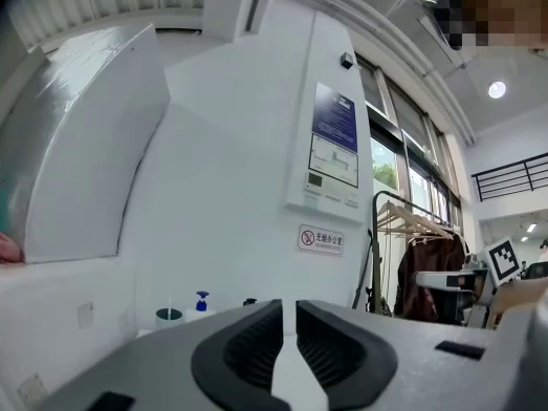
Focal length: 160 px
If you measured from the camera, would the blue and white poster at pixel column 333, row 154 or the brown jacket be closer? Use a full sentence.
Between the blue and white poster at pixel column 333, row 154 and the brown jacket, the one that comes first in depth is the blue and white poster.
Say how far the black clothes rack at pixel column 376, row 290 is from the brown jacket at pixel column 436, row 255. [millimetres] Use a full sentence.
A string stretched from the black clothes rack at pixel column 376, row 290 to the brown jacket at pixel column 436, row 255 would measure 744 mm.
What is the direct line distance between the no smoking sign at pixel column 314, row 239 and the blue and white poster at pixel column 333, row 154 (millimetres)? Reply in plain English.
Straight-line distance, the no smoking sign at pixel column 314, row 239 to the blue and white poster at pixel column 333, row 154: 447 mm.
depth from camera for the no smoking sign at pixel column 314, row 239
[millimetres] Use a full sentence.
The no smoking sign at pixel column 314, row 239 is at a depth of 708 mm.
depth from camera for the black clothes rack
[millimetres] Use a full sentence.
Seen from the camera, the black clothes rack lies at a depth of 648 mm.
